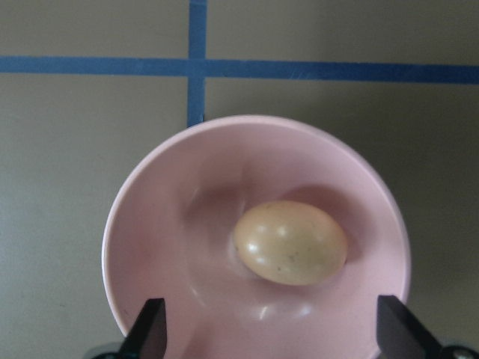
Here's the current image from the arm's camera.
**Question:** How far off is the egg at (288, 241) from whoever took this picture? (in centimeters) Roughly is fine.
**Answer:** 17 centimeters

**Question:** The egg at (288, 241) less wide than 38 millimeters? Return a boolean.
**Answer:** false

